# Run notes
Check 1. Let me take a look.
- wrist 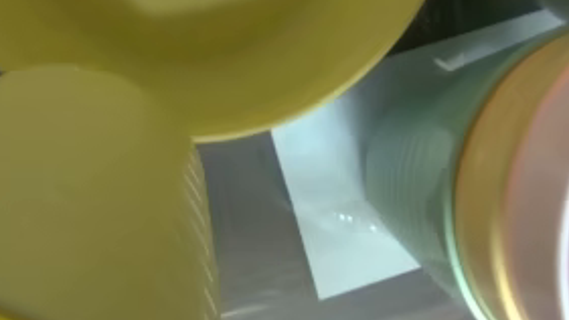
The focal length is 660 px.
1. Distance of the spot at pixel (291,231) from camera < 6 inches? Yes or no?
no
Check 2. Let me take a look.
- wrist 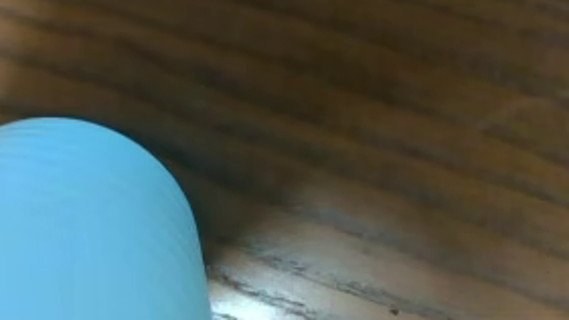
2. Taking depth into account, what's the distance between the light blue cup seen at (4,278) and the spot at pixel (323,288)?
3.5 inches
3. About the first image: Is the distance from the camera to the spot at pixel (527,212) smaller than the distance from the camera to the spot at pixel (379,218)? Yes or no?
yes
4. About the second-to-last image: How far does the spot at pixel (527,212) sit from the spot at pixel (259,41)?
3.8 inches
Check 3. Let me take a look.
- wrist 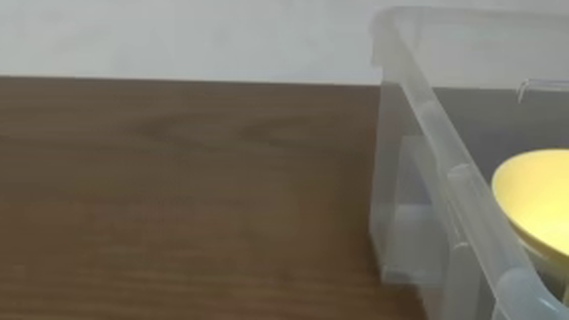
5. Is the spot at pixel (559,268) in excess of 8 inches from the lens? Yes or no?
yes
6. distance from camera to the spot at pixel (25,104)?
21.2 inches
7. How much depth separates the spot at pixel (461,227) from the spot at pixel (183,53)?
14.6 inches
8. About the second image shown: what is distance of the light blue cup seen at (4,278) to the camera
2.8 inches
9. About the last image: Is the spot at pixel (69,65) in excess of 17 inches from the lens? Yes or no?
yes
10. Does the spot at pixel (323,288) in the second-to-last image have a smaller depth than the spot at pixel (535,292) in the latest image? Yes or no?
yes
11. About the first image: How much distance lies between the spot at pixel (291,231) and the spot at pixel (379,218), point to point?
1.2 inches
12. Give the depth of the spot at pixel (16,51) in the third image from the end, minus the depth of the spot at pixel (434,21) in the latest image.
-9.9 inches
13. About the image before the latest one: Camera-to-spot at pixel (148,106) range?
5.6 inches
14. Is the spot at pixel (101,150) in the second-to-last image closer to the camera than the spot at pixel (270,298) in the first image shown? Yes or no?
yes
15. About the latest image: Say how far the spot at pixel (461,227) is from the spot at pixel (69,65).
18.0 inches
